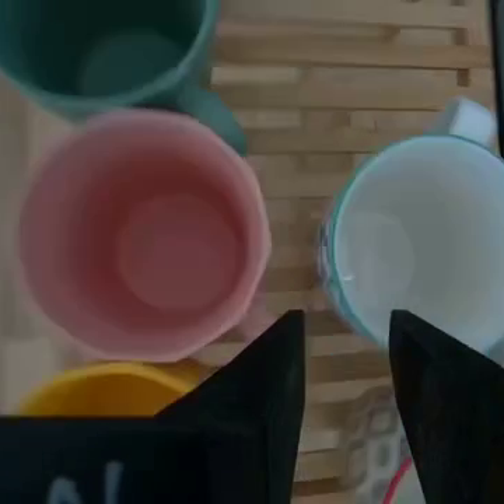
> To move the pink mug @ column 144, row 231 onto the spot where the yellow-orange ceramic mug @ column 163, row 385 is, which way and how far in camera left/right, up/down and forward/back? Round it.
Right 1 in, down 2 in, back 3 in.
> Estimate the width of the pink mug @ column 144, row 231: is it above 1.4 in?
Yes.
